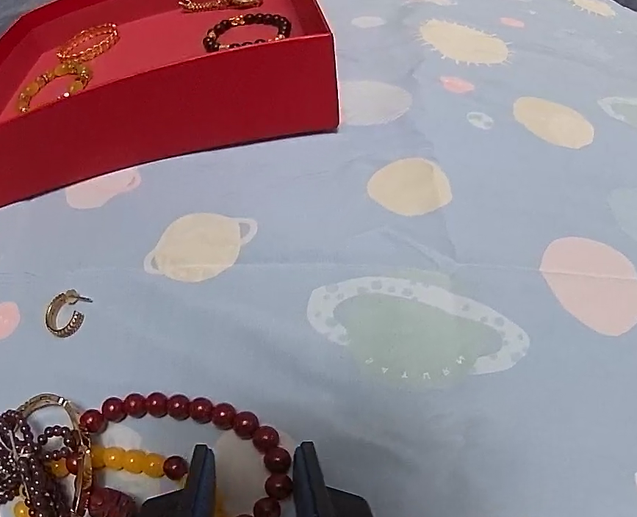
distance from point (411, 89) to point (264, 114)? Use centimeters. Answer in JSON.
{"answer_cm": 8.5}

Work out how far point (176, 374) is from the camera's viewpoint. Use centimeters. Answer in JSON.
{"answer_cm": 13.8}

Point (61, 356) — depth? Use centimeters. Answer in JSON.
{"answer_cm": 14.6}

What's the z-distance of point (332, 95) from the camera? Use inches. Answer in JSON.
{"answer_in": 7.6}

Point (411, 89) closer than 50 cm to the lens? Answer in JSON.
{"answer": true}

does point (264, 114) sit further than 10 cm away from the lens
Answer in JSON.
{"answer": true}

